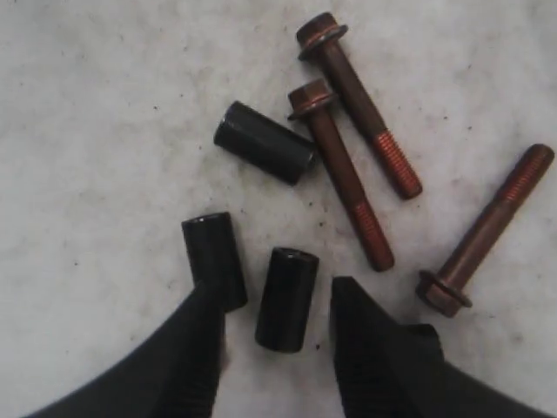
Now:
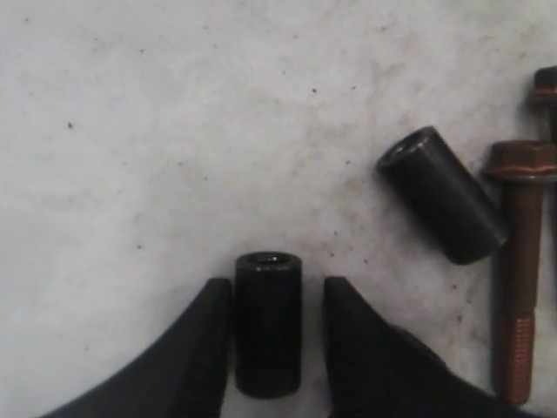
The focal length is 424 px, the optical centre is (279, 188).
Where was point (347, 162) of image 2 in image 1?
[200, 147]
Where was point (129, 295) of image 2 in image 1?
[82, 302]
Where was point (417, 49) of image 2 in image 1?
[214, 52]
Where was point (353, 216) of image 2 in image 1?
[220, 182]
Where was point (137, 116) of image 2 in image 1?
[39, 172]
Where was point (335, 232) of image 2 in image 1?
[211, 199]
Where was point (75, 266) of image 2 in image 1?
[35, 295]
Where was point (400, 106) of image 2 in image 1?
[220, 94]
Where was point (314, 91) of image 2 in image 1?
[155, 107]
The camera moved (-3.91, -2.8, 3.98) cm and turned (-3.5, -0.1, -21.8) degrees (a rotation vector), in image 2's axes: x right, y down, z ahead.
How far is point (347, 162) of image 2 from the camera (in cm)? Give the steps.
Match in image 1: (200, 147)
Lens distortion: small
Corrected for the turn = (200, 147) rotated by (3.5, 0.1, 21.8) degrees = (226, 95)
Disparity in x = 226 - 347 = -121 px
Pixels from centre = 226 - 279 = -53 px
Depth = (focal length · move right - pixels from centre · move ahead) / disparity = (424 · (-3.91) - (-53) · 3.98) / (-121) = (-1657.84 - (-210.94)) / (-121) = -1446.9 / (-121) = 12.0 cm
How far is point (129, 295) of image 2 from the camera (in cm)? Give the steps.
Match in image 1: (82, 302)
Lens distortion: small
Corrected for the turn = (82, 302) rotated by (3.5, 0.1, 21.8) degrees = (61, 195)
Disparity in y = 195 - 295 = -100 px
Pixels from centre = 195 - 188 = 7 px
Depth = (focal length · move down - pixels from centre · move ahead) / disparity = (424 · (-2.8) - 7 · 3.98) / (-100) = (-1187.2 - 27.86) / (-100) = -1215.06 / (-100) = 12.2 cm
